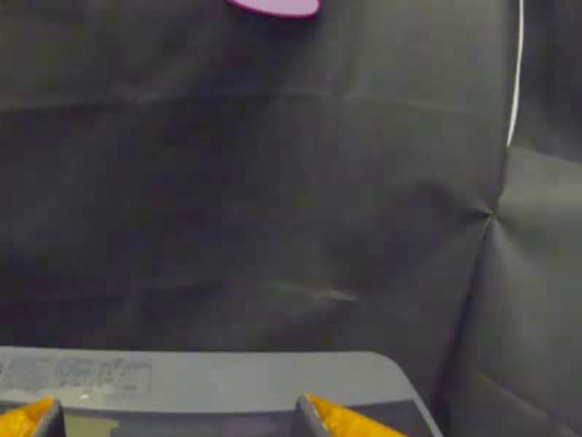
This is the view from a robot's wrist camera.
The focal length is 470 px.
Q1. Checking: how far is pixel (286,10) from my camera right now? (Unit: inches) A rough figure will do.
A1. ~24 in.

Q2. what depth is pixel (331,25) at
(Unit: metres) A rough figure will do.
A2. ~0.65 m.

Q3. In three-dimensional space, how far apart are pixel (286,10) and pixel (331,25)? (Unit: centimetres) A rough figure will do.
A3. ~8 cm.

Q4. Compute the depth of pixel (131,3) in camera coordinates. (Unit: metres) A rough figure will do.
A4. ~0.53 m.

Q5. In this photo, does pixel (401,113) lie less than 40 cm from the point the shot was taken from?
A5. No.

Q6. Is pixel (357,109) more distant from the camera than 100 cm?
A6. No.

